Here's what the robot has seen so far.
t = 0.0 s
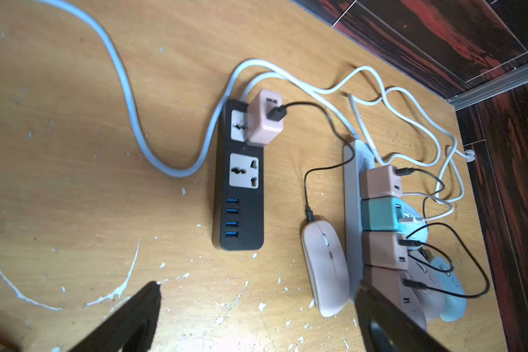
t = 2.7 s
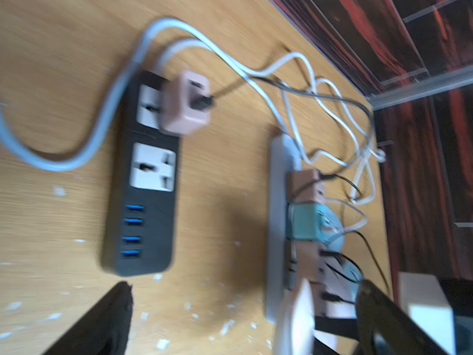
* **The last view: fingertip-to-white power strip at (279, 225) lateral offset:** right by 5.3 cm
